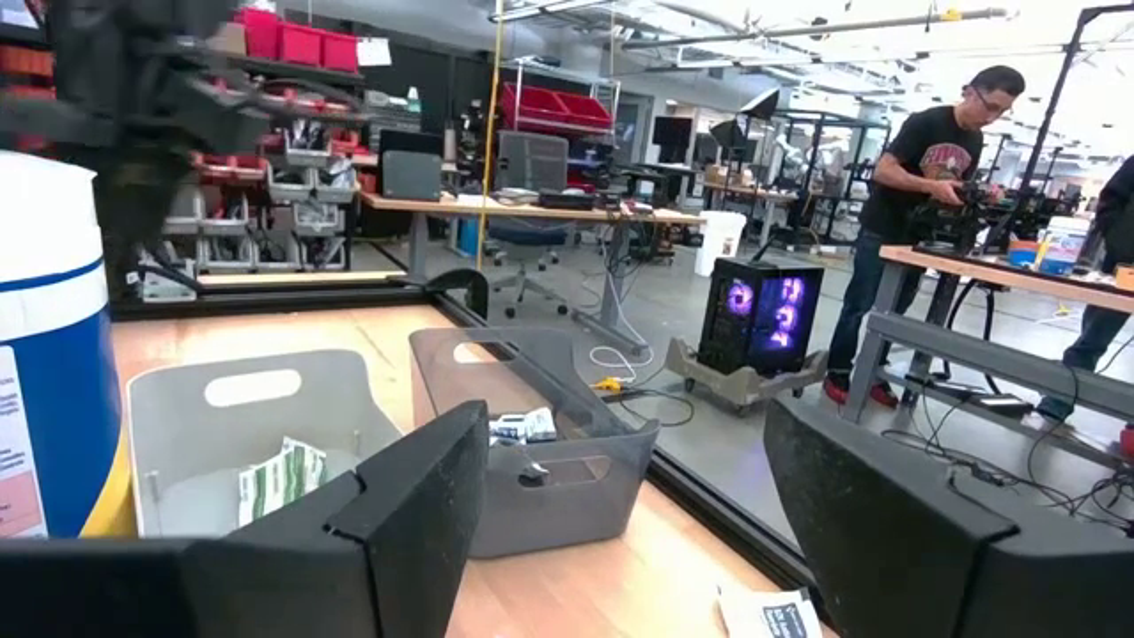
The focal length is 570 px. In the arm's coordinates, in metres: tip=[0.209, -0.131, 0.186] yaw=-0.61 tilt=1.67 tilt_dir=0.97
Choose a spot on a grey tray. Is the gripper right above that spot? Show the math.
Grey tray: pixel (199, 440)
Going straight down, the gripper lands: below the image
Gap right in the image ~ -0.246 m
Gap up in the image ~ 0.252 m
Image right, in the arm's axes = (cos(yaw), sin(yaw)) = (cos(-0.61), sin(-0.61)) = (0.820, -0.573)
Image up, in the arm's axes = (-sin(yaw), cos(yaw)) = (0.573, 0.820)
Move = gap right * image right + gap up * image up = -0.246 * (0.820, -0.573) + 0.252 * (0.573, 0.820) = (-0.057, 0.348) m
New position = tip + move = (0.209, -0.131) + (-0.057, 0.348) = (0.152, 0.217) m
Length of the move = sqrt((-0.057)**2 + 0.348**2) = 0.353 m
Lined up (within 0.02 m)? 0.353 >= 0.02, so no
